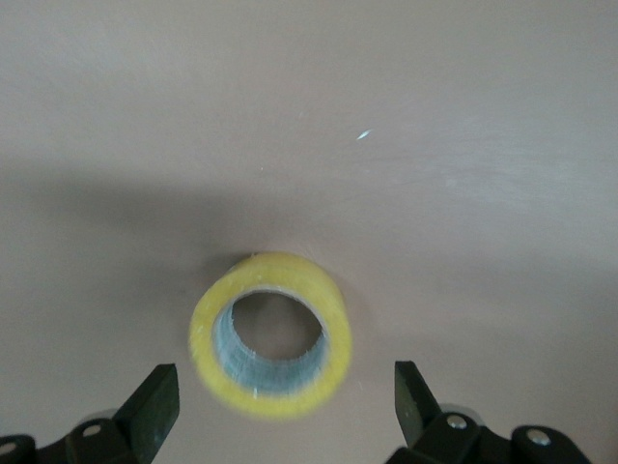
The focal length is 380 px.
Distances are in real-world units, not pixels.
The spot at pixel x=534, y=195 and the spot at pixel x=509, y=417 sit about 6.6 inches from each other.
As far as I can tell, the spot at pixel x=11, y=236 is 10.7 inches from the camera.
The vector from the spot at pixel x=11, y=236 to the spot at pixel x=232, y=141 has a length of 7.0 inches.
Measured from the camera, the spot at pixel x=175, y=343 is 10.9 inches away.
